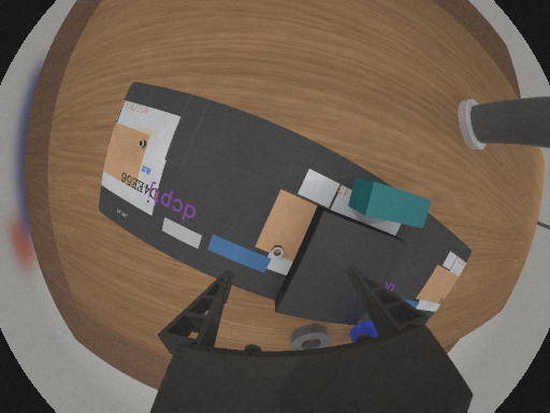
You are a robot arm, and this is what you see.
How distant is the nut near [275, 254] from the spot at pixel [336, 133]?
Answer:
15.3 centimetres.
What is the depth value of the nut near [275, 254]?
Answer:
21.2 centimetres.
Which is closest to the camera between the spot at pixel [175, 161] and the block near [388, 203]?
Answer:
The block near [388, 203].
